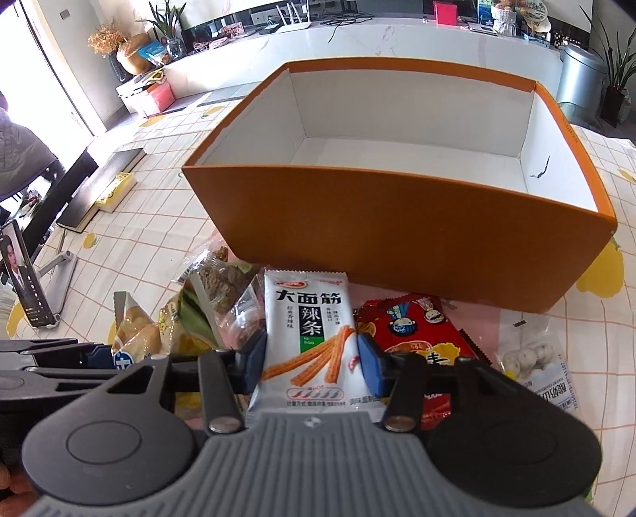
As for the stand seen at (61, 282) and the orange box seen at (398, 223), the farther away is the stand.
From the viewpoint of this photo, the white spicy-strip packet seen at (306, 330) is 13.3 cm away.
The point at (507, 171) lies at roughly 29.3 cm from the camera.
